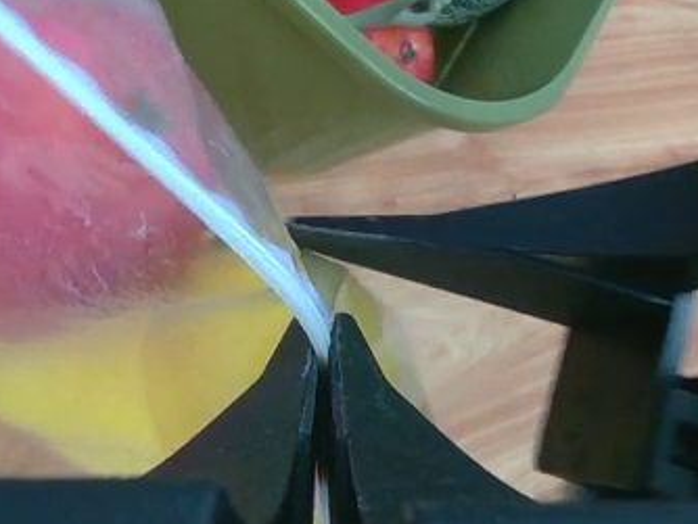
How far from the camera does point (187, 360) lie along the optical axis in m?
0.176

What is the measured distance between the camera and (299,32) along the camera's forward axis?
0.916 feet

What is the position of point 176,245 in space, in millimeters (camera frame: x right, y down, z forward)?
(-36, -4, 170)

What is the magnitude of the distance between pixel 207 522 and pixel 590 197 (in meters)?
0.142

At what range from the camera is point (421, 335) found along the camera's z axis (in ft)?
1.538

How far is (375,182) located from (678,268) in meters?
0.322

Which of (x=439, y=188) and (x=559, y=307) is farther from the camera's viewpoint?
(x=439, y=188)

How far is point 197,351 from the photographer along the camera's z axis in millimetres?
175

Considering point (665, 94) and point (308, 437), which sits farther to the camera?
point (665, 94)

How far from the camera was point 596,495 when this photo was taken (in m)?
0.187

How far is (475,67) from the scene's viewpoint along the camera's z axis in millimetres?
399

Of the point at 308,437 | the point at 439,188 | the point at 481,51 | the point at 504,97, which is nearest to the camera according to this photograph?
the point at 308,437

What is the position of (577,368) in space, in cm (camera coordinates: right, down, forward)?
(5.6, 2.6, 20.2)

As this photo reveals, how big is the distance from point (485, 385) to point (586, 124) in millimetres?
206

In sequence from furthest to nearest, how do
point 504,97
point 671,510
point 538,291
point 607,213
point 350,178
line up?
point 350,178
point 504,97
point 538,291
point 607,213
point 671,510

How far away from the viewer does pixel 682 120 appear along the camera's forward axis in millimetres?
622

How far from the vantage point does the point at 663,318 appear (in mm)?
176

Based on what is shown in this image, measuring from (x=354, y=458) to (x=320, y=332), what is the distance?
0.150ft

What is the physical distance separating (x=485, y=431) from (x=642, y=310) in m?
0.312

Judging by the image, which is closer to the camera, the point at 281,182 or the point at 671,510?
the point at 671,510

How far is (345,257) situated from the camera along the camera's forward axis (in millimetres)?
199

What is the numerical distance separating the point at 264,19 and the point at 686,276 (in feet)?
0.593

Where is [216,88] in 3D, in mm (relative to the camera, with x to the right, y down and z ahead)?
(-59, -77, 356)
